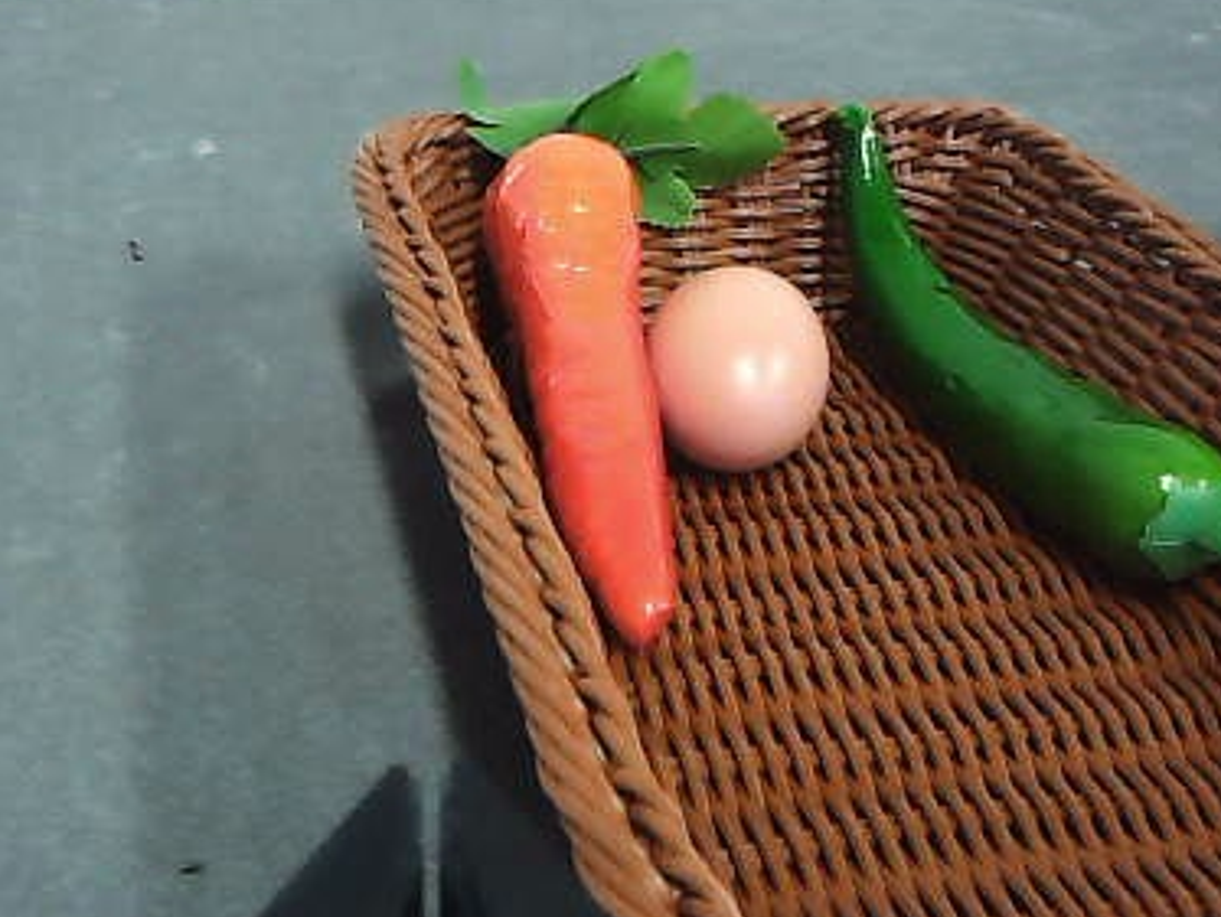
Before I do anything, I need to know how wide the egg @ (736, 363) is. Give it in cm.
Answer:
Approximately 4.0 cm.
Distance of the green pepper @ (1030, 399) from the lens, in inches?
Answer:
Approximately 13.3 in.
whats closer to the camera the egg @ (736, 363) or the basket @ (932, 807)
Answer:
The basket.
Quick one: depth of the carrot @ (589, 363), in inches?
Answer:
Approximately 13.0 in.
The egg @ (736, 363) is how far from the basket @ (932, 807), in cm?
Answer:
Approximately 10.9 cm.
